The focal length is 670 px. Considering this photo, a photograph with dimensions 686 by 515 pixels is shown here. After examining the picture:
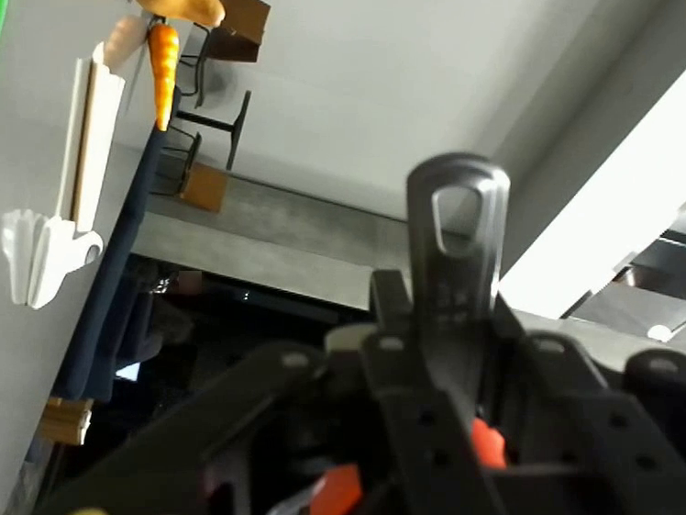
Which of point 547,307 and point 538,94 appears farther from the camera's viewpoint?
point 547,307

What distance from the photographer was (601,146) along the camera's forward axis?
426.0 centimetres

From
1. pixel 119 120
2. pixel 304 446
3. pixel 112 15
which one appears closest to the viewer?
pixel 304 446

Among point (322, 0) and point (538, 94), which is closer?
point (322, 0)

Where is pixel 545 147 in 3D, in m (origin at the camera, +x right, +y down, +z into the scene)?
(1.372, -0.751, 4.637)

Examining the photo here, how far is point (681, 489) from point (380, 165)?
4.70m

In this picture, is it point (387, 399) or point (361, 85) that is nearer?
point (387, 399)

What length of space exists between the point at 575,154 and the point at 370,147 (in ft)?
4.43

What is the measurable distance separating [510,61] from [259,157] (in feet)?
5.83

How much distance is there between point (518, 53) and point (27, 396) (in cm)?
396.3

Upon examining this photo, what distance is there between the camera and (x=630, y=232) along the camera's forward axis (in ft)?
15.28

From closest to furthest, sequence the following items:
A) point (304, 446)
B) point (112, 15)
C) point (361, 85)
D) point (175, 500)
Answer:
point (175, 500) < point (304, 446) < point (112, 15) < point (361, 85)

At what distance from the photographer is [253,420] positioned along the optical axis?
103 mm

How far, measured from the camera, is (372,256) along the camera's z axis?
15.647 feet

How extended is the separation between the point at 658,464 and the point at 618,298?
5687mm

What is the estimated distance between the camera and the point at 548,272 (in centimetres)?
489.3

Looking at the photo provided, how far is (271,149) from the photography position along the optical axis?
15.272 feet

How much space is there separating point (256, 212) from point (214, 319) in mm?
869

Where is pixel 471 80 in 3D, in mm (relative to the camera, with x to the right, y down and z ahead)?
(809, -1119, 4273)

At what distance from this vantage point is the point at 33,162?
497mm

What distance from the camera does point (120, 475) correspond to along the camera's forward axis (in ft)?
0.30

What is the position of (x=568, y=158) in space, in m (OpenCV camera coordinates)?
(1.491, -0.660, 4.535)

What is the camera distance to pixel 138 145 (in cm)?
100.2
